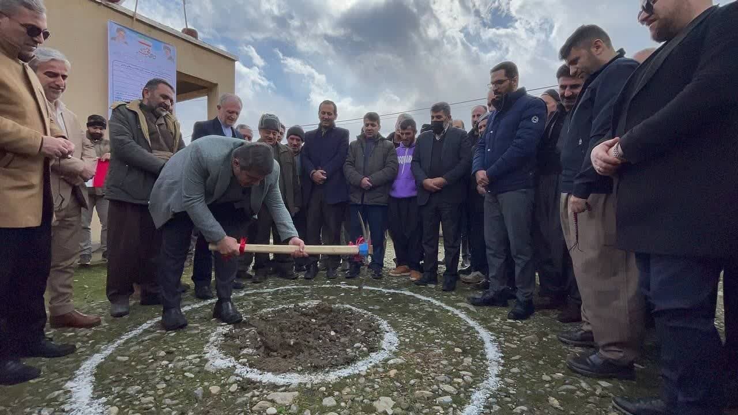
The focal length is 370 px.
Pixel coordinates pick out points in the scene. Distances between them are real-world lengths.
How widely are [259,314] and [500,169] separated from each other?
2.95 m

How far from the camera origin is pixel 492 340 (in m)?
3.24

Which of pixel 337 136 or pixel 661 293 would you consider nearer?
pixel 661 293

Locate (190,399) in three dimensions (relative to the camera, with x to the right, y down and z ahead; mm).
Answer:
(-1115, 1197, 2328)

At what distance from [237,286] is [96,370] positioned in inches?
88.8

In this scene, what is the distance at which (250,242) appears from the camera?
17.3 ft

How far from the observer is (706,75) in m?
1.78

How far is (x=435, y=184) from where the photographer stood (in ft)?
16.1

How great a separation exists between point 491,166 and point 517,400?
2414 millimetres

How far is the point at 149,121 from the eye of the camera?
159 inches

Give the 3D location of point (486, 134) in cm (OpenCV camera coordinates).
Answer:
(139, -86, 439)

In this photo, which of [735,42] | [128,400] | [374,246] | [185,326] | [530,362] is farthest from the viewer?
[374,246]

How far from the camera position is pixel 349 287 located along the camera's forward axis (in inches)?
198

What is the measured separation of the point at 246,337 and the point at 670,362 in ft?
9.66

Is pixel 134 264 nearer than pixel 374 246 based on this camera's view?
Yes

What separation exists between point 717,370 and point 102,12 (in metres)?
10.5

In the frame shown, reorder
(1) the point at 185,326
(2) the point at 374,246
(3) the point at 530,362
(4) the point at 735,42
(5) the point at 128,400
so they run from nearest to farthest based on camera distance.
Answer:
(4) the point at 735,42 → (5) the point at 128,400 → (3) the point at 530,362 → (1) the point at 185,326 → (2) the point at 374,246

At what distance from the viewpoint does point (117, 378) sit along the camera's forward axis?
8.41 feet

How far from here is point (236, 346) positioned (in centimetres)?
306

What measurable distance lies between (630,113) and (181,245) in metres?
3.67

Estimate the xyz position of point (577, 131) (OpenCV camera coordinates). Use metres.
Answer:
(1.68, -0.62, 3.00)

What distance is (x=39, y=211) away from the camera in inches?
102

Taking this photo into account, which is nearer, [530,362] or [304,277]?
[530,362]
